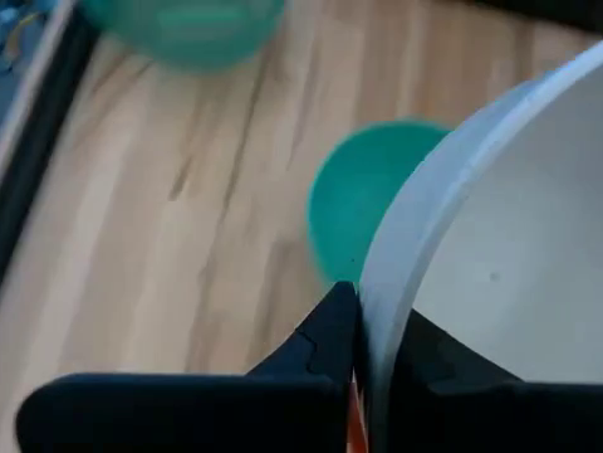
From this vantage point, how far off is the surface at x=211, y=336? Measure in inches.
Roughly 11.7 inches from the viewpoint.
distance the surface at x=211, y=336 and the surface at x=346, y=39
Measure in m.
roughly 0.284 meters
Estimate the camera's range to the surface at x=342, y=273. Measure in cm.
29.7 centimeters.
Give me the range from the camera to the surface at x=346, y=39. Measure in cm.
It's roughly 37.4 centimeters from the lens.
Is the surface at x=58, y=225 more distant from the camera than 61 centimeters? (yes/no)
no
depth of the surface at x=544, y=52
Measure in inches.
About 15.4 inches from the camera.
